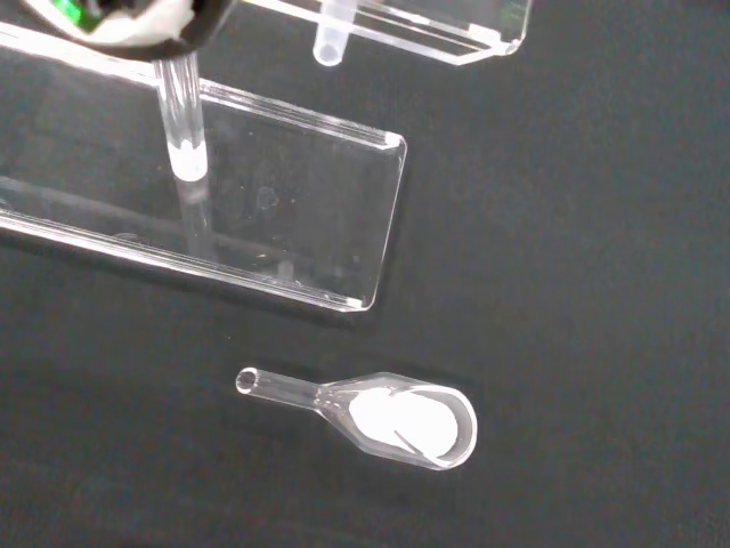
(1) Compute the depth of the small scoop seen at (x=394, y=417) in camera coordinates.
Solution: 12.0 in
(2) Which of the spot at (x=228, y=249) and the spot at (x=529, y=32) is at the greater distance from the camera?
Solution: The spot at (x=529, y=32)
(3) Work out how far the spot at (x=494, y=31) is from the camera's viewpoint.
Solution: 6.4 in
